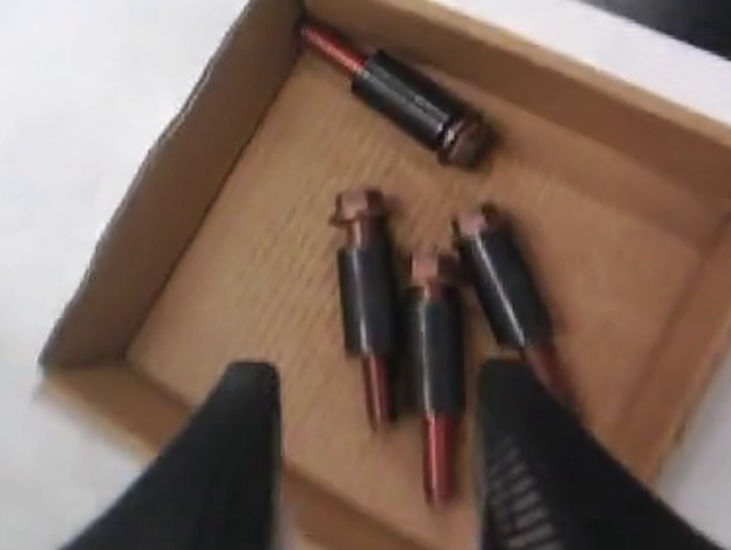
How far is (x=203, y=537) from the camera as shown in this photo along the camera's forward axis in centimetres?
8.1

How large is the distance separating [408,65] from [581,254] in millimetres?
87

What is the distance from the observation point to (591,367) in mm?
304

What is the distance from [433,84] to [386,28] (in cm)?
2.6

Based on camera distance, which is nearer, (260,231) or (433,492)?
(433,492)

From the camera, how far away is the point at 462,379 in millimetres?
304

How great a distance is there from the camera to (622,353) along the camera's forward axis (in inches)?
11.90

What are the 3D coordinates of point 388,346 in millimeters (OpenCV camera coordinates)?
(7, 22, 302)

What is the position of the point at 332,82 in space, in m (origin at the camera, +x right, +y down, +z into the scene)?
(-0.012, -0.068, 0.333)

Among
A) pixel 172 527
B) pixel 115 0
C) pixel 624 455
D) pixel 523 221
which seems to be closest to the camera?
pixel 172 527

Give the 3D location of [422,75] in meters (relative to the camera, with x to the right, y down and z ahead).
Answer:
(0.019, -0.068, 0.319)

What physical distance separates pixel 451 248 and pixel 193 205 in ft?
0.288

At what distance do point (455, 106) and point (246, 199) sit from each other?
8.0cm

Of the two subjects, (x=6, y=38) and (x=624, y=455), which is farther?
(x=6, y=38)

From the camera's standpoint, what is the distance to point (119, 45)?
0.349 m

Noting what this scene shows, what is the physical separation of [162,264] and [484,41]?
130 millimetres

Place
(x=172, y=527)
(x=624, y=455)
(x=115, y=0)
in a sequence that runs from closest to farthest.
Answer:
(x=172, y=527), (x=624, y=455), (x=115, y=0)

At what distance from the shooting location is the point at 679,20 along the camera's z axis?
0.317 metres

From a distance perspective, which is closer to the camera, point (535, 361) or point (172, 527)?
point (172, 527)

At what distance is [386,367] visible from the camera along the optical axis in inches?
12.00

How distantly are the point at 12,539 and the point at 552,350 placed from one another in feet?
0.615

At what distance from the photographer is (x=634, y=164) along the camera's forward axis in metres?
0.308

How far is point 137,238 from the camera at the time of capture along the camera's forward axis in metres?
0.307
